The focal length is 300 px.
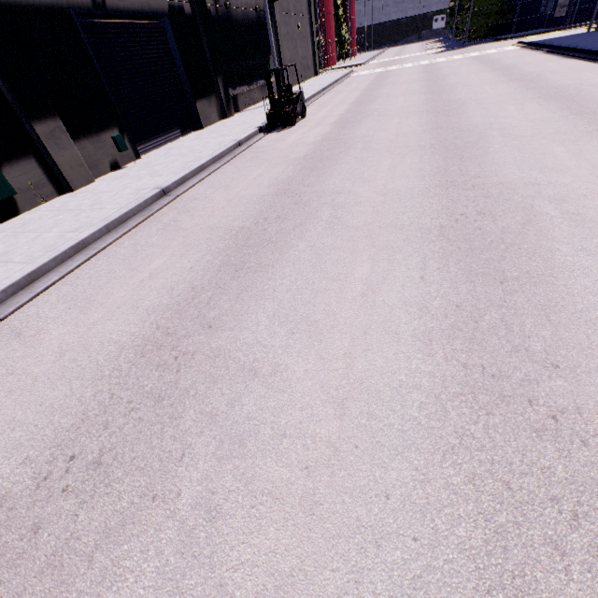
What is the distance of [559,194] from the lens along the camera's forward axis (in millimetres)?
5207

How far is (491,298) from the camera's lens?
3559 millimetres

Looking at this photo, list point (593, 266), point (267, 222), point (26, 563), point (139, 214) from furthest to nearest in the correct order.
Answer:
point (139, 214), point (267, 222), point (593, 266), point (26, 563)

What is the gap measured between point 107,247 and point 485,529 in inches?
296

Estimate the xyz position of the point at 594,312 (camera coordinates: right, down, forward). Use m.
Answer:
(3.14, 0.14, 3.17)

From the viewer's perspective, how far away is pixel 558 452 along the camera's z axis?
224cm

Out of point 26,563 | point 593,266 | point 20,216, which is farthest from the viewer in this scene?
point 20,216

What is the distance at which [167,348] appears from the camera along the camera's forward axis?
12.3ft

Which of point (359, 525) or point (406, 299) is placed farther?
point (406, 299)

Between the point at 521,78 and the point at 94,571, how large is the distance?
830 inches

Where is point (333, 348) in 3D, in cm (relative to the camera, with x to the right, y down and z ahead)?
(38, 56, 334)

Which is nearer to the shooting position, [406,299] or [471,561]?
[471,561]

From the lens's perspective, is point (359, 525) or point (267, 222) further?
point (267, 222)

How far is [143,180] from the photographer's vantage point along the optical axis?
30.8 ft

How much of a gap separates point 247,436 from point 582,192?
666cm

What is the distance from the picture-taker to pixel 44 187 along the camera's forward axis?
9.08 metres

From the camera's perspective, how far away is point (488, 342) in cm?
309

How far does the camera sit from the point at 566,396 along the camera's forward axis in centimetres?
255

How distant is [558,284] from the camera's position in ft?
11.7

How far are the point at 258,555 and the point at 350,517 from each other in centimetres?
68

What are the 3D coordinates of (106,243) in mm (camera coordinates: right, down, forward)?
(-4187, -1206, 6488)

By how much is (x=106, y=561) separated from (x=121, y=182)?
10.3 metres

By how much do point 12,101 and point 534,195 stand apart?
41.9 feet
